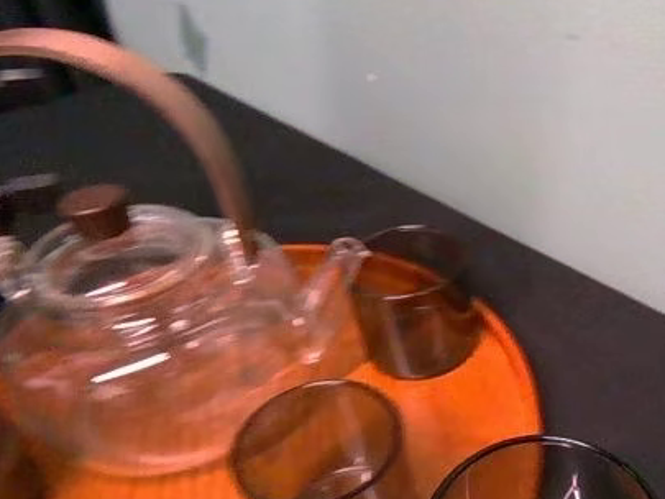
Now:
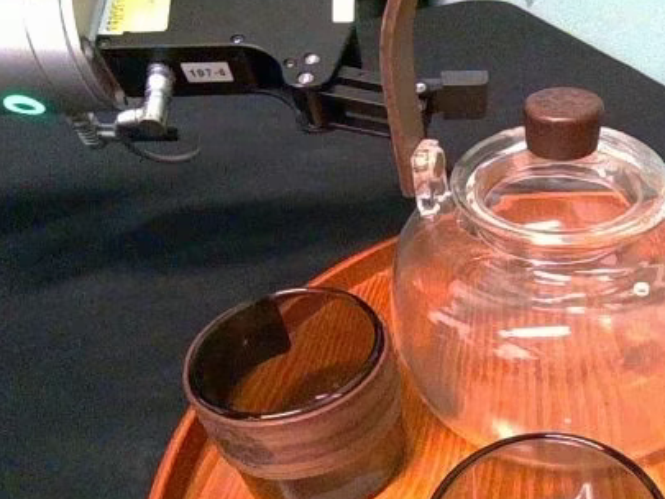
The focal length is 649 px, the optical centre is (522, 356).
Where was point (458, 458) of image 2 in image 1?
[91, 487]
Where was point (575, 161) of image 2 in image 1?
[120, 237]
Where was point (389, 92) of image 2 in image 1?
out of view
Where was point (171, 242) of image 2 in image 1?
out of view
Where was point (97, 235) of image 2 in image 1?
out of view
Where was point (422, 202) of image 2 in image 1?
[7, 289]
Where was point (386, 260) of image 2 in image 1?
hidden
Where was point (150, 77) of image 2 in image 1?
out of view
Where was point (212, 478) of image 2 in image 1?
out of view
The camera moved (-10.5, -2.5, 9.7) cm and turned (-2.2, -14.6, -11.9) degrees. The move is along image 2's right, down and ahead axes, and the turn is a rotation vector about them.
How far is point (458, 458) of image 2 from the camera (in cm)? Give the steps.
Match in image 1: (91, 487)
Lens distortion: small
Corrected for the turn = (91, 487) rotated by (2.2, 14.6, 11.9) degrees = (287, 383)
Shift in x = 287 - 458 = -171 px
Pixels from centre = 287 - 522 = -235 px
Depth = (focal length · move right - pixels from centre · move ahead) / shift = (649 · (-10.5) - (-235) · 9.7) / (-171) = (-6814.5 - (-2279.5)) / (-171) = -4535 / (-171) = 26.5 cm
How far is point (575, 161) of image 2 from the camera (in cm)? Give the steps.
Match in image 1: (120, 237)
Lens distortion: small
Corrected for the turn = (120, 237) rotated by (2.2, 14.6, 11.9) degrees = (349, 168)
Shift in x = 349 - 575 = -226 px
Pixels from centre = 349 - 522 = -173 px
Depth = (focal length · move right - pixels from centre · move ahead) / shift = (649 · (-10.5) - (-173) · 9.7) / (-226) = (-6814.5 - (-1678.1)) / (-226) = -5136.4 / (-226) = 22.7 cm
